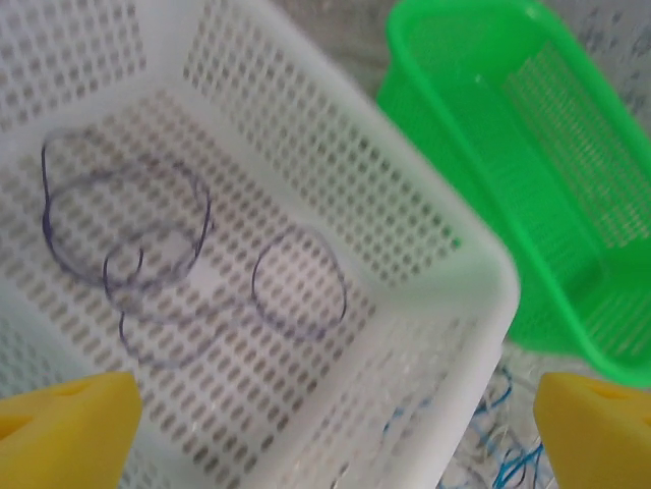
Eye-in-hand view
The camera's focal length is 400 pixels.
Robot, how far are your fingertips from the white basket at (407,204)?
A. 11.7 inches
B. 24.4 inches
C. 16.9 inches
D. 8.1 inches
-> D.
